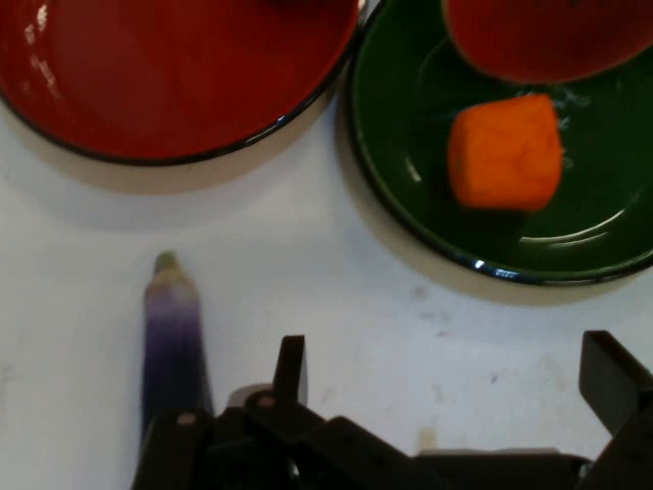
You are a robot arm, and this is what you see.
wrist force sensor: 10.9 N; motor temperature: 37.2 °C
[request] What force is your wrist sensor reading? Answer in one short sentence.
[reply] My wrist force sensor is reading 10.9 N.
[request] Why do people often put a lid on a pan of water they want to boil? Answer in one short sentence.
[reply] A lid keeps the heat in, so the water boils sooner.
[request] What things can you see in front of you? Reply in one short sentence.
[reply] I can see a red dish, a green dish with an orange block and a red object in it, a purple eggplant-like object, a white surface and my black gripper.
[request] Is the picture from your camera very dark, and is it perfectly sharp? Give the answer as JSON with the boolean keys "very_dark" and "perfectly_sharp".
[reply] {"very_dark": false, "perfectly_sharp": false}
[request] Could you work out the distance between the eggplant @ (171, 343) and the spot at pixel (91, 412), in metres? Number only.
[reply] 0.066
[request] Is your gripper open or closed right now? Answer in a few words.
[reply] It is open.
